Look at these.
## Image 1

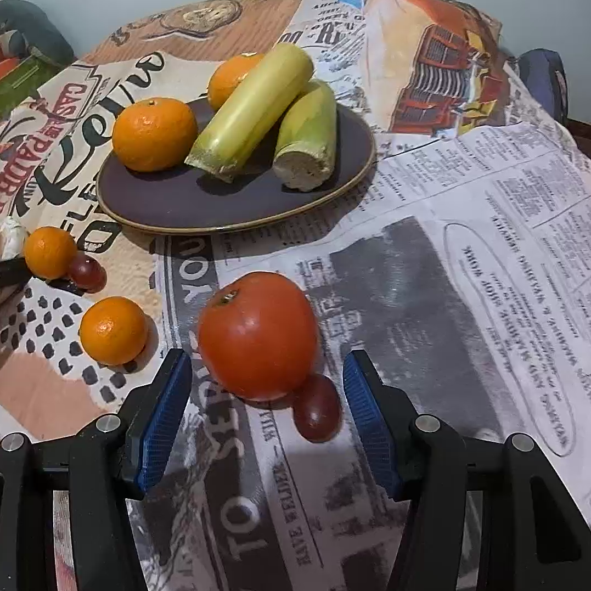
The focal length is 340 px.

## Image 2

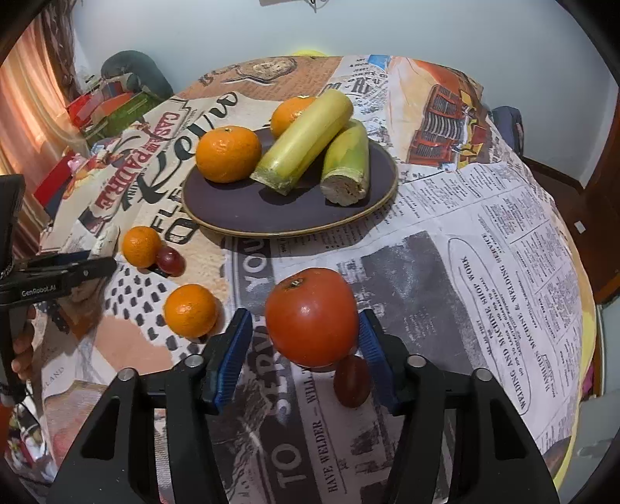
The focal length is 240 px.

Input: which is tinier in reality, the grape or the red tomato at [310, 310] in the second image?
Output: The grape.
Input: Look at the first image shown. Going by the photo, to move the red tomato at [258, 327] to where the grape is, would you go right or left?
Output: Left.
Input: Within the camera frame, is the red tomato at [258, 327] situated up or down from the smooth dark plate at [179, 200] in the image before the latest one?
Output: Down.
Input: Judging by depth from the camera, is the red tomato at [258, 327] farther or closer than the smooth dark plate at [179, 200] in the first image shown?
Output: Closer.
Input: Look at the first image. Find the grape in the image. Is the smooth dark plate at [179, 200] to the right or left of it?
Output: Right.
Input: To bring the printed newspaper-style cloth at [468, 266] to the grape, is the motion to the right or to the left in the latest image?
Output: Left.
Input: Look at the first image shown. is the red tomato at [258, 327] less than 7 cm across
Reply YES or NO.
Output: YES.
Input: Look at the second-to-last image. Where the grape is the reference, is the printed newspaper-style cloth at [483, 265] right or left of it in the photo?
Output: Right.
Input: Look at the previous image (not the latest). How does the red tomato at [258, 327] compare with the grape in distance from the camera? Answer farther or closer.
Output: Closer.
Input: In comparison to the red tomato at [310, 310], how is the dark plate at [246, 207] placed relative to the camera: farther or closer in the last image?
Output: Farther.
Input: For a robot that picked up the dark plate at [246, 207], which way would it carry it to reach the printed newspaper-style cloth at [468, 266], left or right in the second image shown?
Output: Right.
